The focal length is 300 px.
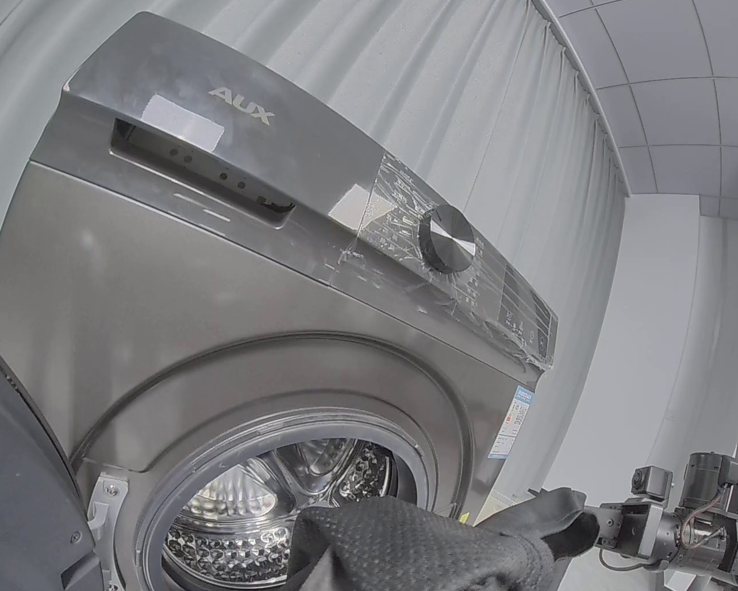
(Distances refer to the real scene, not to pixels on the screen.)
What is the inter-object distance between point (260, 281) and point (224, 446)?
12.5 cm

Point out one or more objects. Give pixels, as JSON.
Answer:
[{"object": "cloth", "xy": [423, 564]}]

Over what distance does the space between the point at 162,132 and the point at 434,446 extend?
1.242ft

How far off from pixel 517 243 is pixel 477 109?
589 mm

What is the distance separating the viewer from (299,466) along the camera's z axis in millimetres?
545

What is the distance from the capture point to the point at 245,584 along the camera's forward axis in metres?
0.27

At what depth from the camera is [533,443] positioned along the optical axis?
167.2 centimetres

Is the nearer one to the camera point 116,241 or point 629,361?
point 116,241

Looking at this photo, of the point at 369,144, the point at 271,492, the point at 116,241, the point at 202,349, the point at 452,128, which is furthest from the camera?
the point at 452,128

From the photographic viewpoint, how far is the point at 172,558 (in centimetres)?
21.7

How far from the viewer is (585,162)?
1668 millimetres

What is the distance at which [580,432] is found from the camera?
1858 millimetres

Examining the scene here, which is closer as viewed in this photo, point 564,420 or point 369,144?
point 369,144

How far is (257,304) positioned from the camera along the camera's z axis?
7.71 inches

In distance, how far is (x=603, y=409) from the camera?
1.81 meters

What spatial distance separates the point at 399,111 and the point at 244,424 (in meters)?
0.98

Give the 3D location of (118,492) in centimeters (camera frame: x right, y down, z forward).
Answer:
(-18.9, 13.6, 14.8)

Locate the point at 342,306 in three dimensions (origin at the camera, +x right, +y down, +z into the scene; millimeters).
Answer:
(-20, 8, 228)
